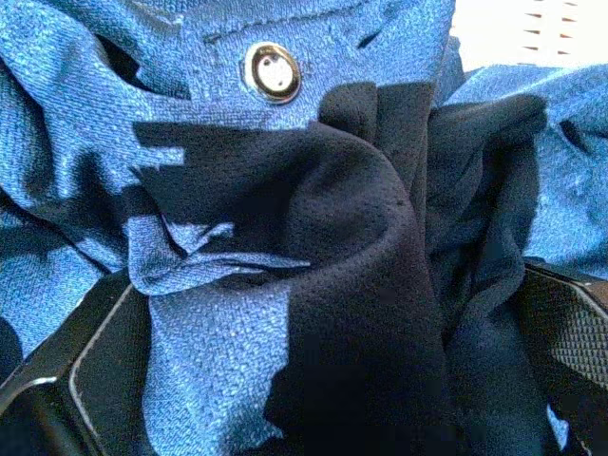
**The spot at pixel (480, 223) nearer to the lens than the spot at pixel (144, 118)? Reply YES or NO.**
NO

**how far away is the spot at pixel (23, 118) from the camera in this shot
Give it in cm.**
7.8 centimetres

**Estimate the real-world distance between the spot at pixel (41, 229) and the spot at pixel (23, 118). Give it in cm.**
2.7 centimetres

**Looking at this photo, what's the depth of the spot at pixel (281, 189)? Give it in cm.**
8.1 centimetres

**Next, the distance between the spot at pixel (151, 362) and the spot at pixel (510, 189). Give it in cm.**
9.8 centimetres

**How much distance lies between the spot at pixel (281, 189) and the spot at pixel (144, 118), point to point? Give it in cm.**
3.1 centimetres

**I'm checking: the spot at pixel (41, 229) further than 20 centimetres from the camera? Reply YES or NO.**
NO

**is the camera less than 4.7 centimetres away from the spot at pixel (510, 189)
Reply YES or NO.**
NO

